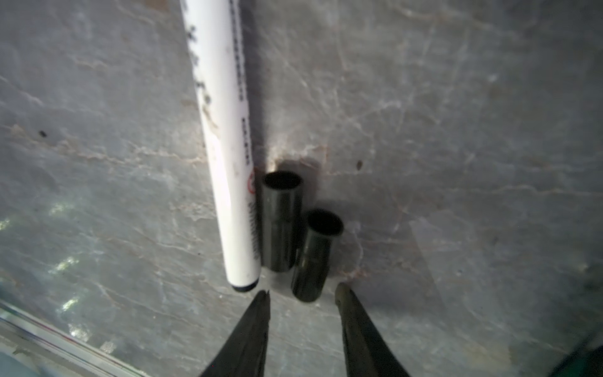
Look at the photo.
### Which of the two, the spot at pixel (500, 177) or the spot at pixel (74, 164), is further from the camera? Tell me briefly.
The spot at pixel (74, 164), by depth.

### what depth is the spot at pixel (160, 260) at
Tell me briefly.
That's 11.0 cm.

### Determine the distance from the spot at pixel (176, 183) to the spot at pixel (513, 350). Tell me briefly.
Around 15.7 cm, point to point.

### What is the depth value of the spot at pixel (513, 350)? Tell me briefly.
About 9.0 cm.

### In this picture, how far from the camera is the spot at pixel (176, 183)? Tell me briefly.
The depth is 8.7 cm.

### How far is the spot at pixel (382, 290) from where the picture was taken? Tell me briefly.
Depth: 9.0 cm.

### How far is the spot at pixel (382, 290) away from the spot at pixel (476, 342)? Tell me briefly.
Best guess: 4.7 cm.

